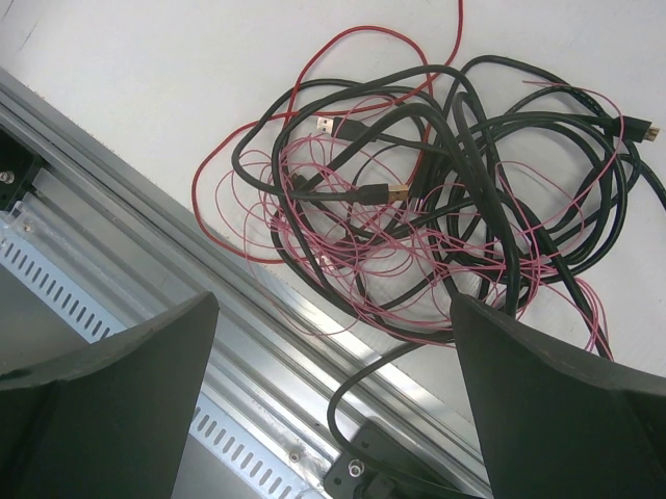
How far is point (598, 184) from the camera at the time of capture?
0.308 metres

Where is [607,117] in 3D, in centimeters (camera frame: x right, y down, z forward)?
(18.7, -9.4, 27.6)

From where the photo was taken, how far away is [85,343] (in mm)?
400

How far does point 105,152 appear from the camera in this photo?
1.316ft

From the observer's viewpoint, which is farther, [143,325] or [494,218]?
[494,218]

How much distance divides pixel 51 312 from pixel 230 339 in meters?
0.198

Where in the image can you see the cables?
(437,208)

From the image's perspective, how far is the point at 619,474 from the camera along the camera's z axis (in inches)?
2.53

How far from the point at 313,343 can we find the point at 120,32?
14.13 inches

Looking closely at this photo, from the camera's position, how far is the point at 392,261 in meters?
0.340

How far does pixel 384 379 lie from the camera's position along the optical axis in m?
0.345

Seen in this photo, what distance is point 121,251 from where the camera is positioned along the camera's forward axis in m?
0.394

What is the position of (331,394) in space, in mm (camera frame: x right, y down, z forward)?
(-2, 121, 351)

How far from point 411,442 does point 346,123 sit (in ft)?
0.885

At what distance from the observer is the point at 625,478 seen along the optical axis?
6.4 centimetres

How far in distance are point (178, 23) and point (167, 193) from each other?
0.164 metres

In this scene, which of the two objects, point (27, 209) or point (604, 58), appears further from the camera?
point (27, 209)

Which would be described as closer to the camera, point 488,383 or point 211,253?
point 488,383
